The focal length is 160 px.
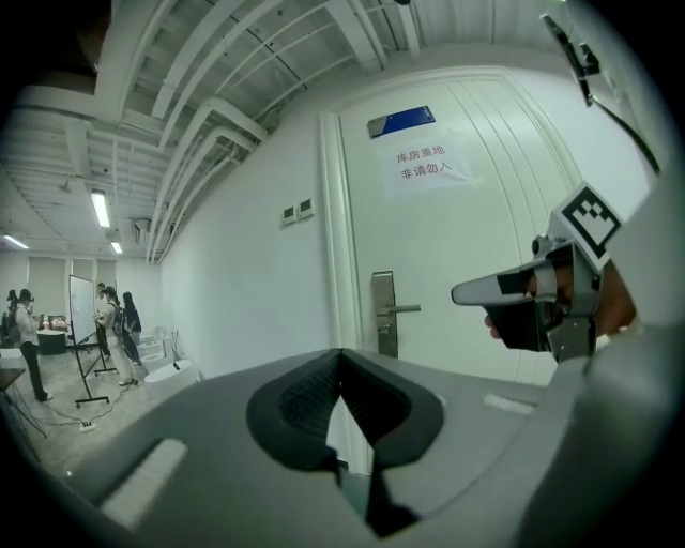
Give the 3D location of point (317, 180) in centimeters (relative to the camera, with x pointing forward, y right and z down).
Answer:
(68.6, -12.1, -43.6)

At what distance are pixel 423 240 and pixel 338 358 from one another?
50.5 cm

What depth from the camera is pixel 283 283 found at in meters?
0.76

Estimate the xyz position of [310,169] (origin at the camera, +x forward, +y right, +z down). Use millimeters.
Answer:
(706, -159, -513)

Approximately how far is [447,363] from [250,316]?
100.0cm

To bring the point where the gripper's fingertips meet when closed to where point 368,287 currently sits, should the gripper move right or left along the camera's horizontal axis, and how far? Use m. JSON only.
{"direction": "right", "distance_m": 0.082}

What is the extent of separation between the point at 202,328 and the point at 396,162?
6.663 feet

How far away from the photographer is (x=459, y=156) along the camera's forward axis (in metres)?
0.43

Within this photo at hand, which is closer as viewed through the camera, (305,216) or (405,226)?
(405,226)

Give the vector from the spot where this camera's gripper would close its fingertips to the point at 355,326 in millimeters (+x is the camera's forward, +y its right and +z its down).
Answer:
(476, 39, 145)

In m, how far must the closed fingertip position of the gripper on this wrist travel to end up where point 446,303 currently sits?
0.48

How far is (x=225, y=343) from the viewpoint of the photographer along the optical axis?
3.444 feet

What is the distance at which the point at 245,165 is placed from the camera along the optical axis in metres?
1.01

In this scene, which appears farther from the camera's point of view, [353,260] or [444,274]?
[353,260]

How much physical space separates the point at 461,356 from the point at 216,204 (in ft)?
6.36

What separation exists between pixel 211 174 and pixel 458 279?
6.242ft

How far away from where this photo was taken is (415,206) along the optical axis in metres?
0.50

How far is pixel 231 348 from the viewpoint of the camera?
3.290 feet

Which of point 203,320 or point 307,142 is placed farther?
point 203,320

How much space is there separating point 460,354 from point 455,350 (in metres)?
0.03

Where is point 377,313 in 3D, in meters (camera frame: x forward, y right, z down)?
(0.549, 0.118, 0.137)

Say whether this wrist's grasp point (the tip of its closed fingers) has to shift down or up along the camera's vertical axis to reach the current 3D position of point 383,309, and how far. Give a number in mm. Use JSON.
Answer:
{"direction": "down", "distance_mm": 70}

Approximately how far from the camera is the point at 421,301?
49.5cm

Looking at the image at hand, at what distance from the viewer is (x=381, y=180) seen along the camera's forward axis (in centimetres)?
55.3

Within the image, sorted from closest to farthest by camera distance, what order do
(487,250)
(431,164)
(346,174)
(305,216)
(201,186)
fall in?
(487,250)
(431,164)
(346,174)
(305,216)
(201,186)

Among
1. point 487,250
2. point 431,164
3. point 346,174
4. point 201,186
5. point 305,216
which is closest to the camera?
point 487,250

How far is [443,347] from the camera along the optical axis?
45.8 cm
